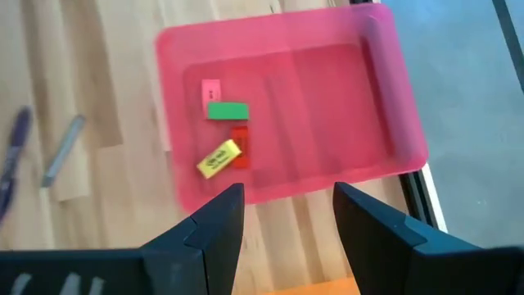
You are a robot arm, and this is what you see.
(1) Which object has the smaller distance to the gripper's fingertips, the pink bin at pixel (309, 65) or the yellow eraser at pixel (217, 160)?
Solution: The yellow eraser.
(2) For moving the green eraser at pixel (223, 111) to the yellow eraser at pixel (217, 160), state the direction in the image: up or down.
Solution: Down.
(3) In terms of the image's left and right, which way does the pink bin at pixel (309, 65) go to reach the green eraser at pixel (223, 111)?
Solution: Left.
